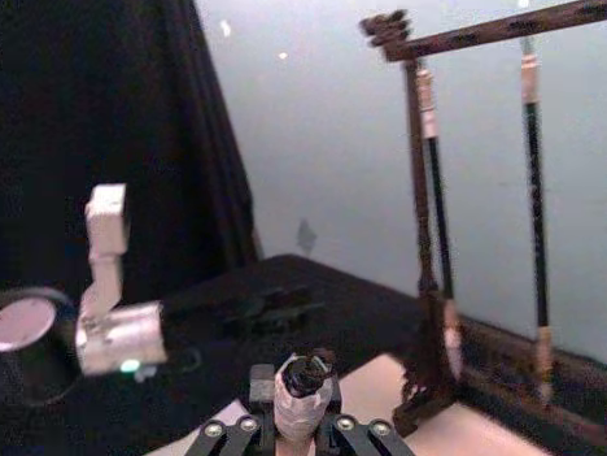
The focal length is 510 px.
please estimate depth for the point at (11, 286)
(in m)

0.867 meters

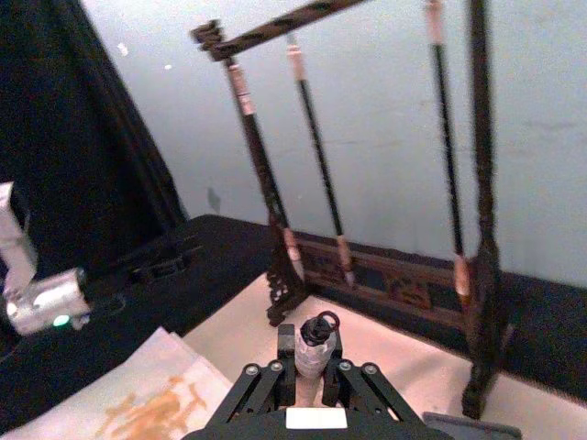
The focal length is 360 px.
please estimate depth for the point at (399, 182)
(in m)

0.508 meters

